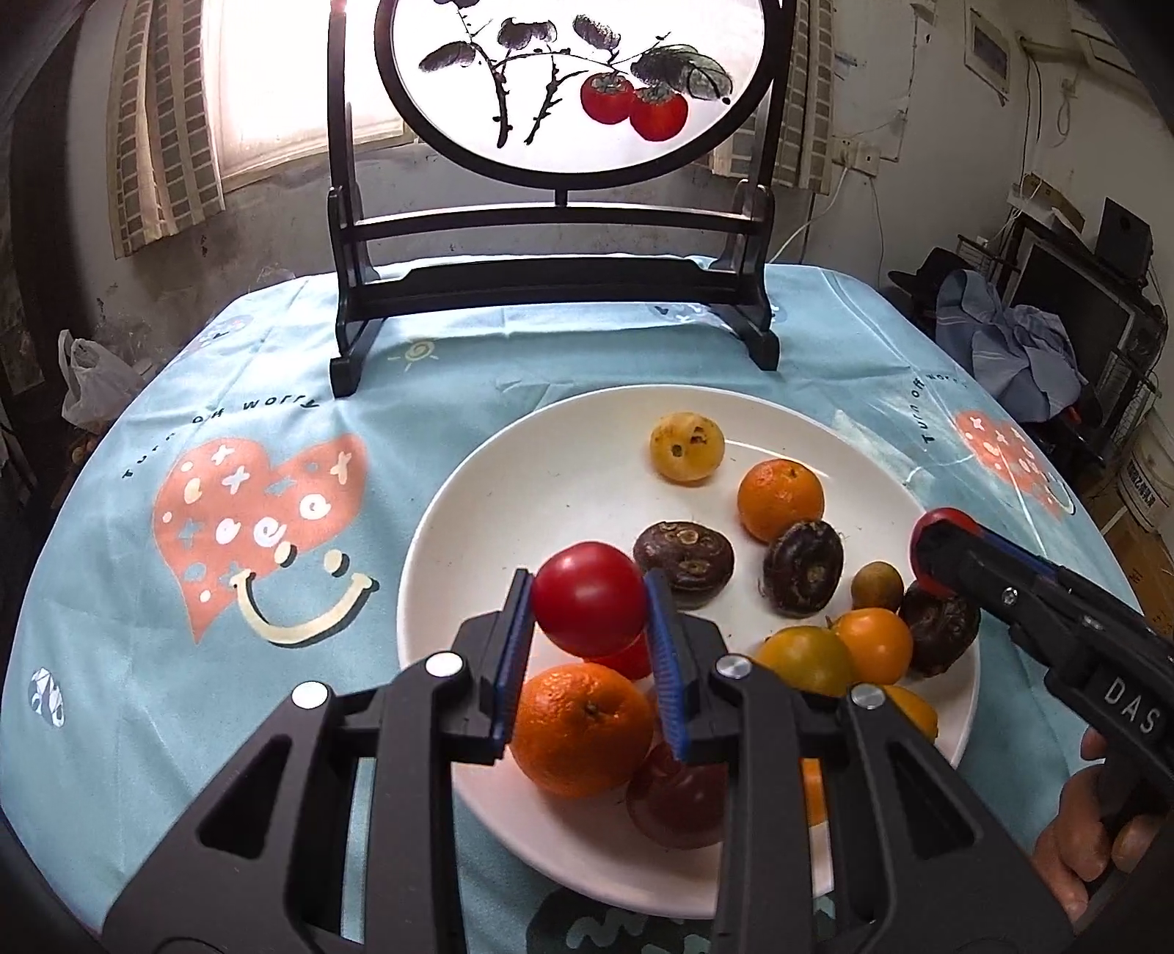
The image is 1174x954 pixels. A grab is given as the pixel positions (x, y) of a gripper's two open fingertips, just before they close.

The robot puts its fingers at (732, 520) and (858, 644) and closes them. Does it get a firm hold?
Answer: No

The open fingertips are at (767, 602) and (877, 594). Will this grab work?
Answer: No

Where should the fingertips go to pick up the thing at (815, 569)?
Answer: [[719, 615], [853, 551]]

